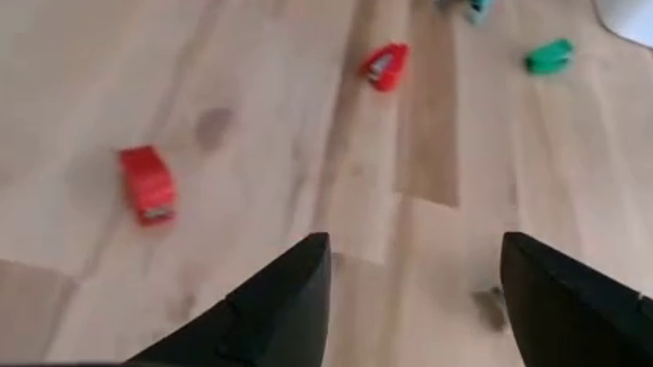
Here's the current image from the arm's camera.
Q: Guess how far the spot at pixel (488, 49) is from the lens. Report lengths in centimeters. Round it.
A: 41 centimeters from the camera.
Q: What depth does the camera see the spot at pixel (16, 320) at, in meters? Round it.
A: 0.22 meters or so.
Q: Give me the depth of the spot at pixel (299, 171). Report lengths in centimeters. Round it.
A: The depth is 29 centimeters.
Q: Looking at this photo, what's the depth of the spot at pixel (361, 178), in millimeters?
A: 301 millimeters.
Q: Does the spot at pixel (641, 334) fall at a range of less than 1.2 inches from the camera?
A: No
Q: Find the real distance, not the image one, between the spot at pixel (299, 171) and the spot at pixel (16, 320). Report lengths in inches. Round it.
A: Roughly 6 inches in a straight line.
